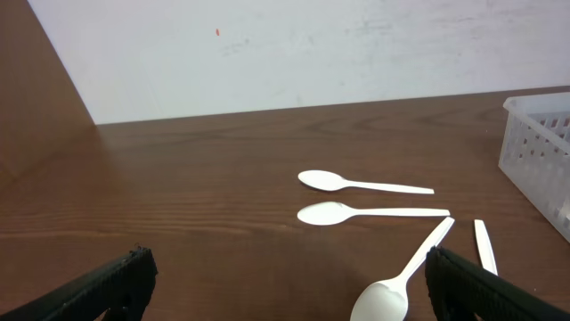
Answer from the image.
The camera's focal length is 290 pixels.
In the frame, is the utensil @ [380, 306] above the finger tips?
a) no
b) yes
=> a) no
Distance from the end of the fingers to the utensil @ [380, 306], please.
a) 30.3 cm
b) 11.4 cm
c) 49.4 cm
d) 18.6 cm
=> d) 18.6 cm
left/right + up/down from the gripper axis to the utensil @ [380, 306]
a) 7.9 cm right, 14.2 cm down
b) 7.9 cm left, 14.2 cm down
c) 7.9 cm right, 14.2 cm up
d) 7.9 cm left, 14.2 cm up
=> a) 7.9 cm right, 14.2 cm down
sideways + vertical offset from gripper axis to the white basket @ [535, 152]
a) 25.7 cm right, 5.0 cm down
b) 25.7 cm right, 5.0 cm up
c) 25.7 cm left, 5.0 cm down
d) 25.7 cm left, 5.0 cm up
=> a) 25.7 cm right, 5.0 cm down
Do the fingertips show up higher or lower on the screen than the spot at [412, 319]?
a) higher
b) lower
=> a) higher
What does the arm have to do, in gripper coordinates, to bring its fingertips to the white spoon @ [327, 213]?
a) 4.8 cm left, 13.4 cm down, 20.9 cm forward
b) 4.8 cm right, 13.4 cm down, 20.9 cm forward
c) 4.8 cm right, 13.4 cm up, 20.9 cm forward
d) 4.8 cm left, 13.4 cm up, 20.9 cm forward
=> b) 4.8 cm right, 13.4 cm down, 20.9 cm forward
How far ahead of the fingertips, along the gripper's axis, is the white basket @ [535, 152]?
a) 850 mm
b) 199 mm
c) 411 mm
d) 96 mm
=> b) 199 mm
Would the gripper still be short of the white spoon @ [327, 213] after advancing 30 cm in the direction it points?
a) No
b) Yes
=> a) No
